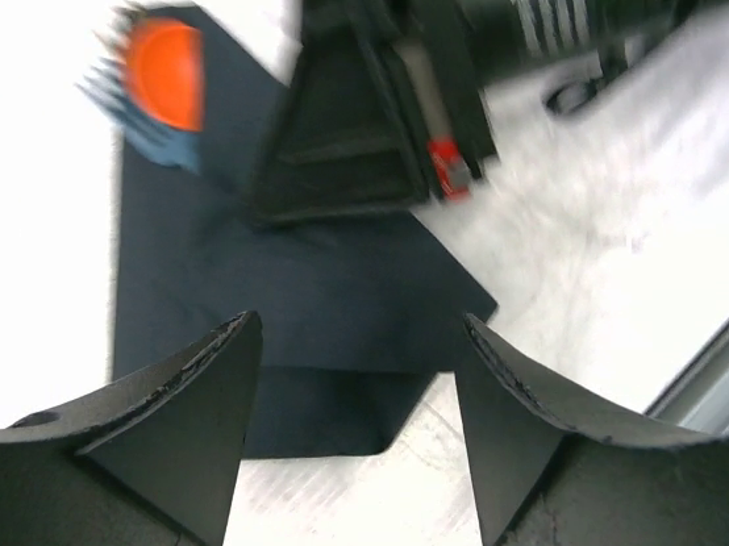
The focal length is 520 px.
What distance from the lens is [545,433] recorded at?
0.071m

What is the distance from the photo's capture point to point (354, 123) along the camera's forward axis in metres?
0.170

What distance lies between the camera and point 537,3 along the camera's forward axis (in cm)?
13.1

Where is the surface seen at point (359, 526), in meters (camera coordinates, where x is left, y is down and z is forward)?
(0.002, 0.110, 0.225)

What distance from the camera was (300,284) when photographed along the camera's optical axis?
0.742ft

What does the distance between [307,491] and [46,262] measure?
0.488 ft

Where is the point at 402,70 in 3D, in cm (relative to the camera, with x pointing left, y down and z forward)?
(-1.1, -5.7, 14.5)

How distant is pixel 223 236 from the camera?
0.226 meters

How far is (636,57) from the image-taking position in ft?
0.509

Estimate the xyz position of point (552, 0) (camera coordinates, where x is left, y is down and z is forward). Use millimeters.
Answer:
(-49, -71, 131)

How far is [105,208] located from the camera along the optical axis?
0.225 metres

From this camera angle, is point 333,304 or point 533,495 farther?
point 333,304

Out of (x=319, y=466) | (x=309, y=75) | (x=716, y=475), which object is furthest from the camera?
(x=319, y=466)

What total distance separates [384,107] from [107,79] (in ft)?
0.478

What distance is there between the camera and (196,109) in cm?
22.7

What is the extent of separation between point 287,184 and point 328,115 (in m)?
0.033

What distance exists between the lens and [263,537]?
22.2 cm

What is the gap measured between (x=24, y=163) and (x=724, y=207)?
32.2 centimetres

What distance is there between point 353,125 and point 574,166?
124 mm

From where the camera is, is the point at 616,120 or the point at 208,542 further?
the point at 616,120

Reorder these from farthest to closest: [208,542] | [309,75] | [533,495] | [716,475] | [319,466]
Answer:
1. [319,466]
2. [309,75]
3. [208,542]
4. [533,495]
5. [716,475]

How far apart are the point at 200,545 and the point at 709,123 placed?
27.8cm
